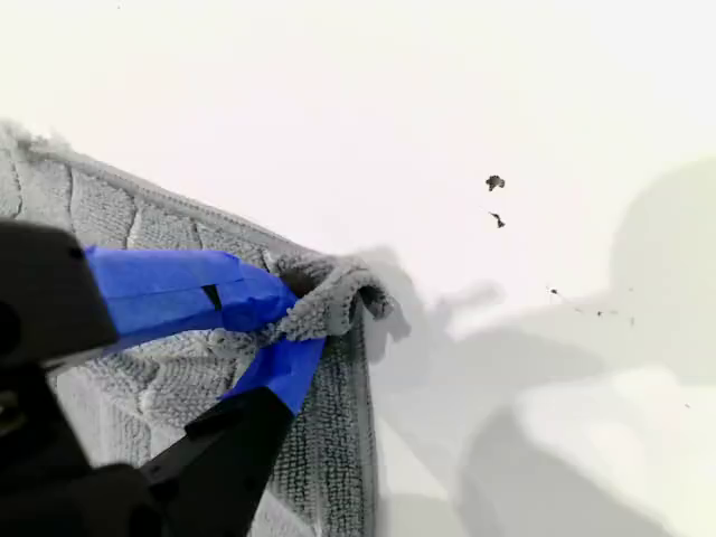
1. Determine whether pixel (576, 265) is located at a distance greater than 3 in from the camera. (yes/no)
yes
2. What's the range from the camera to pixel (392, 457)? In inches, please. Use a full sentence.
From the viewpoint of this photo, pixel (392, 457) is 6.1 in away.
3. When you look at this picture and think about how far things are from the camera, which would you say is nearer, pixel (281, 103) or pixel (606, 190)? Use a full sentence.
Of the two, pixel (281, 103) and pixel (606, 190), the one nearest the camera is pixel (606, 190).
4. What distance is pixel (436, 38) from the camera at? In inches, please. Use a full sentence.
The range from the camera to pixel (436, 38) is 4.6 in.
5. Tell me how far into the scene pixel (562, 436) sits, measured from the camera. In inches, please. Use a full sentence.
Measured from the camera, pixel (562, 436) is 5.2 in away.
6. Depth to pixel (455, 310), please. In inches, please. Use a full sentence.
Looking through the camera, pixel (455, 310) is about 5.2 in away.
